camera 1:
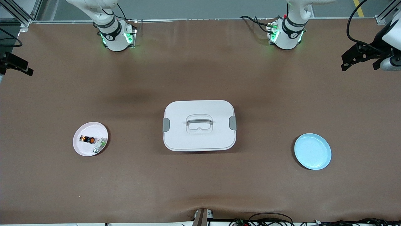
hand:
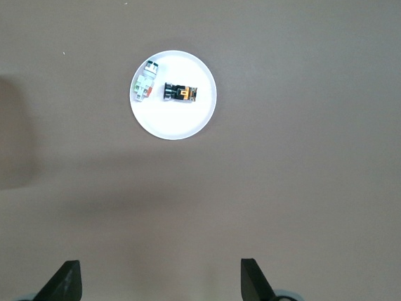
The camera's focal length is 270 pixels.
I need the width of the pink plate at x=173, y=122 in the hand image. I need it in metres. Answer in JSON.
{"result_m": 0.185}
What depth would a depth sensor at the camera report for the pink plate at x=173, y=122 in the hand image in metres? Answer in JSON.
{"result_m": 0.602}
